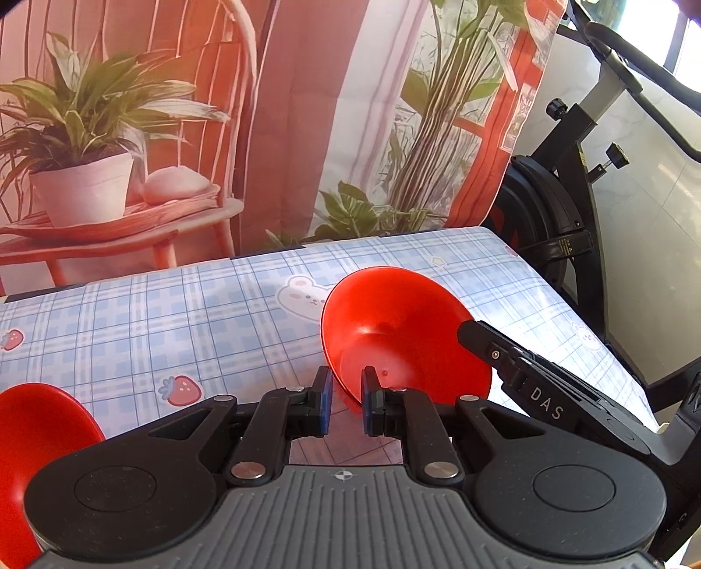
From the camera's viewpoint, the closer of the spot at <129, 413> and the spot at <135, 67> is the spot at <129, 413>.
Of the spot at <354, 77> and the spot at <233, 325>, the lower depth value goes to the spot at <233, 325>.
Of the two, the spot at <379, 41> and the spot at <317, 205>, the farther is the spot at <317, 205>.
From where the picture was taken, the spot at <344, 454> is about 7.8 inches away.
